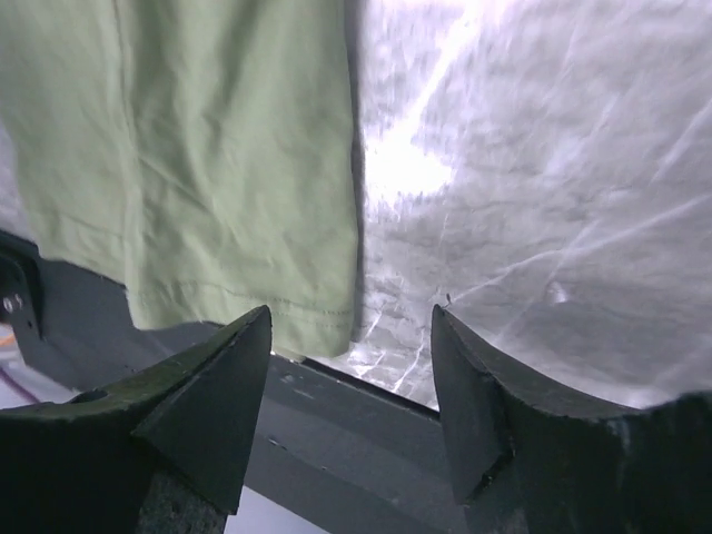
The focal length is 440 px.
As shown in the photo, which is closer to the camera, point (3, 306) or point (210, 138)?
point (210, 138)

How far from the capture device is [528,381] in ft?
0.281

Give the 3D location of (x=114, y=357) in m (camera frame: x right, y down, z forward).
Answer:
(-0.178, 0.066, 0.308)

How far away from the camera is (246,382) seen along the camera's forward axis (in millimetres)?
118

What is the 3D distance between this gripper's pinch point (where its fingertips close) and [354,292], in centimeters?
5.0

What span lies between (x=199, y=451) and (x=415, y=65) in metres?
0.136

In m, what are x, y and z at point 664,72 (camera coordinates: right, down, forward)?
(0.085, -0.054, 0.123)

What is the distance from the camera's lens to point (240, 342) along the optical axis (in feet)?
0.373

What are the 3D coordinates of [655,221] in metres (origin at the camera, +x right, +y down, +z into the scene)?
(0.092, -0.013, 0.136)

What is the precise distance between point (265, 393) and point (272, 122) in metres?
0.149

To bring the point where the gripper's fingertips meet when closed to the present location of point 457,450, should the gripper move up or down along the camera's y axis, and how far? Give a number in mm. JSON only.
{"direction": "down", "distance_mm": 27}

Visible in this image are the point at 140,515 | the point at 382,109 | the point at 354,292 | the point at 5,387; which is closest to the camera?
the point at 140,515

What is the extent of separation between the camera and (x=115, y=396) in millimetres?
75

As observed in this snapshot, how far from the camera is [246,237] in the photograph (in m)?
0.218

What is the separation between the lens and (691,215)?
132 millimetres

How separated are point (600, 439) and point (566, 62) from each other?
0.408 ft

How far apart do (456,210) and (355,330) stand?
0.255 ft

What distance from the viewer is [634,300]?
147mm

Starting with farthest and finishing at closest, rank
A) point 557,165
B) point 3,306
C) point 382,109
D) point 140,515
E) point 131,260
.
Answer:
point 3,306
point 131,260
point 382,109
point 557,165
point 140,515

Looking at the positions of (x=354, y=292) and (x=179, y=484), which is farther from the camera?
(x=354, y=292)

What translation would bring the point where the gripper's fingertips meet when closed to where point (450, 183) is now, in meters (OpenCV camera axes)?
(0.037, -0.049, 0.013)

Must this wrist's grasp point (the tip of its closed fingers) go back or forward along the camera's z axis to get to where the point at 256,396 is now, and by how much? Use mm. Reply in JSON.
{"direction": "back", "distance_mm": 20}

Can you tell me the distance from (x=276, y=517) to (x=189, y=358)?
24.0 centimetres

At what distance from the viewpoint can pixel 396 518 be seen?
23.3 centimetres

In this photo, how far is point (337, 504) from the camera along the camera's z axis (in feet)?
0.826

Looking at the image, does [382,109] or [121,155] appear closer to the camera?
[382,109]

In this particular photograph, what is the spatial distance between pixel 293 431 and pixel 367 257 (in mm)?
122
